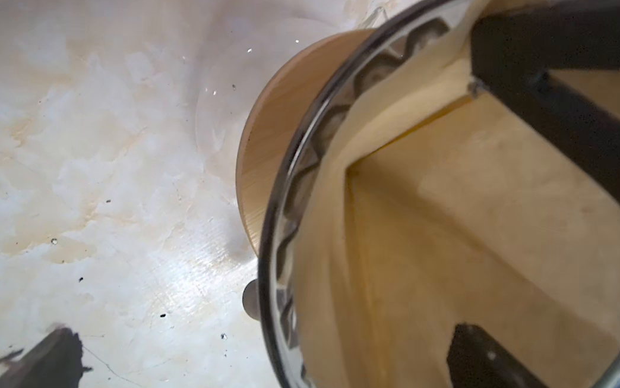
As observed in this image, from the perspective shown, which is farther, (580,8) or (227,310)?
(227,310)

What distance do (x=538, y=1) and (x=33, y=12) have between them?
0.760 feet

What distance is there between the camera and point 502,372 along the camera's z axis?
88 millimetres

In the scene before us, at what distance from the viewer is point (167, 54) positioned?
22.0 centimetres

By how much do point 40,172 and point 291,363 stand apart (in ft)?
0.666

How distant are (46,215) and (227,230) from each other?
0.359 feet

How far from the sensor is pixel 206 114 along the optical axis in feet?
0.782

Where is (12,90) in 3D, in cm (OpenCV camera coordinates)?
(-16.5, -5.3, 19.8)

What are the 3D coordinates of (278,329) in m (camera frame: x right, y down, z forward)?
(-0.007, 0.024, 0.083)

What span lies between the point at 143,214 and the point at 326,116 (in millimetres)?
199

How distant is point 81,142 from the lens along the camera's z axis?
0.218 m

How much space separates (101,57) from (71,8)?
0.095 ft

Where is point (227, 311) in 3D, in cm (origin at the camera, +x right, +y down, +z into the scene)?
(-5.7, 7.2, 28.0)

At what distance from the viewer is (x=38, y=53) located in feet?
0.645

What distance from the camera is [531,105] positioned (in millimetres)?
87

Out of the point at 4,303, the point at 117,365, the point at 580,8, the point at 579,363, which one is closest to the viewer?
the point at 580,8

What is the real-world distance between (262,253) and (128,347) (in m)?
0.230

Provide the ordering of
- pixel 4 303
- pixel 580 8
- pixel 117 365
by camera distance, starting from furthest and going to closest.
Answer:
pixel 117 365 → pixel 4 303 → pixel 580 8

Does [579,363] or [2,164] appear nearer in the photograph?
[579,363]

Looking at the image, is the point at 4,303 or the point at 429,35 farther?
the point at 4,303

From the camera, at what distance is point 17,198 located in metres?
0.215

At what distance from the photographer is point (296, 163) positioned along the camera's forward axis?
75 mm

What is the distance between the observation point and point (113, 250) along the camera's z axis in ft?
0.794
